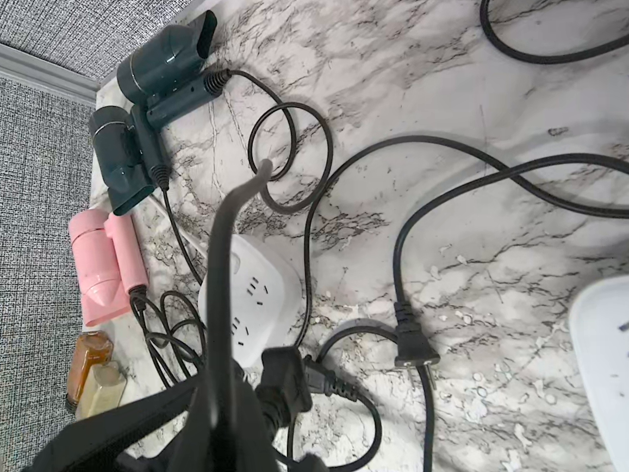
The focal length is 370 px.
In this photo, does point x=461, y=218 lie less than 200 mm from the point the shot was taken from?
no
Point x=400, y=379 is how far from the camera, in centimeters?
It's roughly 30.0 cm from the lens.
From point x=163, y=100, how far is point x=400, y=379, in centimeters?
It comes to 40.2 cm.
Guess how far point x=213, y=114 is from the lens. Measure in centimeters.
Close to 43.8 cm.
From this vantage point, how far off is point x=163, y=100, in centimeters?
Estimated at 45.0 cm.
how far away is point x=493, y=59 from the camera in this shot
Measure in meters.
Maybe 0.281 m.
